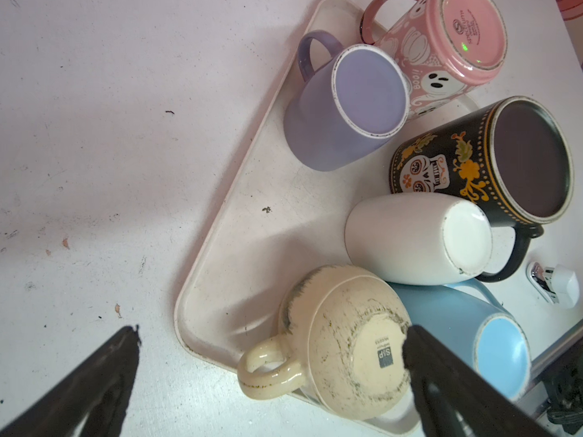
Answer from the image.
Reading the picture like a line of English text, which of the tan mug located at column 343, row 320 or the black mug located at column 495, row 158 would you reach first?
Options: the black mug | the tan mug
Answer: the tan mug
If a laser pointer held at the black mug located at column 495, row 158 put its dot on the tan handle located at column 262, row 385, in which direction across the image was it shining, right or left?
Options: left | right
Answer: left
